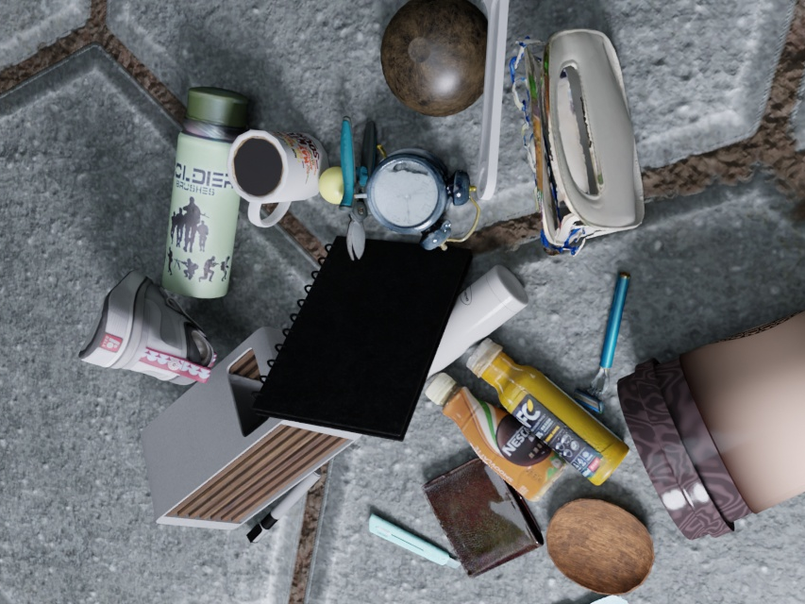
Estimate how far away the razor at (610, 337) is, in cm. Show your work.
Opposite edges: (619, 272), (590, 411)
Real size across the view: about 14.4 cm
Size in the image = sqrt((619 - 590)^2 + (411 - 272)^2) = 142 px
Focal length: about 870 px
Distance from the camera = focal length * real size / size in the image = 870 * 14.4 / 142 = 88.2 cm
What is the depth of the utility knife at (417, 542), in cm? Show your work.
Opposite edges: (368, 519), (459, 567)
Real size across the view: about 12.0 cm
Size in the image = sqrt((459 - 368)^2 + (567 - 519)^2) = 103 px
Distance from the camera = focal length * real size / size in the image = 870 * 12.0 / 103 = 101.4 cm
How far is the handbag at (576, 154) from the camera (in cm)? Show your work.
Opposite edges: (557, 34), (599, 236)
Real size across the view: about 18.4 cm
Size in the image = sqrt((599 - 557)^2 + (236 - 34)^2) = 206 px
Distance from the camera = focal length * real size / size in the image = 870 * 18.4 / 206 = 77.7 cm
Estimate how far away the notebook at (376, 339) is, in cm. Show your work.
Opposite edges: (403, 241), (329, 428)
Real size across the view: about 20.6 cm
Size in the image = sqrt((403 - 329)^2 + (428 - 241)^2) = 201 px
Distance from the camera = focal length * real size / size in the image = 870 * 20.6 / 201 = 89.2 cm
